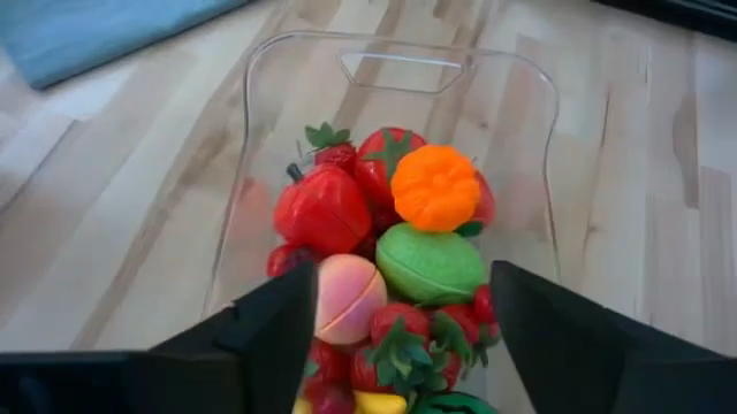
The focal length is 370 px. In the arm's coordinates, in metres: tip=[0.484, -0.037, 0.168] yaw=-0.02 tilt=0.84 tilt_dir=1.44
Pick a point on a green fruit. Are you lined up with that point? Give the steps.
Green fruit: at (431, 265)
Spot straight below the gripper: (368, 337)
Gap right in the picture ≈ 0.035 m
Gap up in the picture ≈ 0.040 m
Picture right, in the arm's axes = (cos(yaw), sin(yaw)) = (cos(-0.02), sin(-0.02)) = (1.000, -0.020)
Picture up, in the arm's axes = (-sin(yaw), cos(yaw)) = (0.020, 1.000)
Move = gap right · picture right + gap up · picture up = 0.035 · (1.000, -0.020) + 0.040 · (0.020, 1.000) = (0.036, 0.039) m
Goal = tip + move = (0.484, -0.037) + (0.036, 0.039) = (0.520, 0.002) m
Distance to move = √(0.036² + 0.039²) = 0.053 m
Lined up (within 0.02 m)? 0.053 ≥ 0.02, so no
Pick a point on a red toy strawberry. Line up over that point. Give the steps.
Red toy strawberry: at (336, 150)
Spot straight below the gripper: (368, 337)
Gap right in the picture ≈ -0.023 m
Gap up in the picture ≈ 0.127 m
Picture right, in the arm's axes = (cos(yaw), sin(yaw)) = (cos(-0.02), sin(-0.02)) = (1.000, -0.020)
Picture up, in the arm's axes = (-sin(yaw), cos(yaw)) = (0.020, 1.000)
Move = gap right · picture right + gap up · picture up = -0.023 · (1.000, -0.020) + 0.127 · (0.020, 1.000) = (-0.020, 0.127) m
Goal = tip + move = (0.484, -0.037) + (-0.020, 0.127) = (0.464, 0.090) m
Distance to move = √((-0.020)² + 0.127²) = 0.129 m
Already lined up (within 0.02 m)? 0.129 ≥ 0.02, so no
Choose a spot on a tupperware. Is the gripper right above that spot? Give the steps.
Tupperware: at (472, 97)
Spot straight below the gripper: (368, 337)
Gap right in the picture ≈ 0.096 m
Gap up in the picture ≈ 0.212 m
Picture right, in the arm's axes = (cos(yaw), sin(yaw)) = (cos(-0.02), sin(-0.02)) = (1.000, -0.020)
Picture up, in the arm's axes = (-sin(yaw), cos(yaw)) = (0.020, 1.000)
Move = gap right · picture right + gap up · picture up = 0.096 · (1.000, -0.020) + 0.212 · (0.020, 1.000) = (0.100, 0.210) m
Goal = tip + move = (0.484, -0.037) + (0.100, 0.210) = (0.584, 0.173) m
Distance to move = √(0.100² + 0.210²) = 0.233 m
Lined up (within 0.02 m)? 0.233 ≥ 0.02, so no
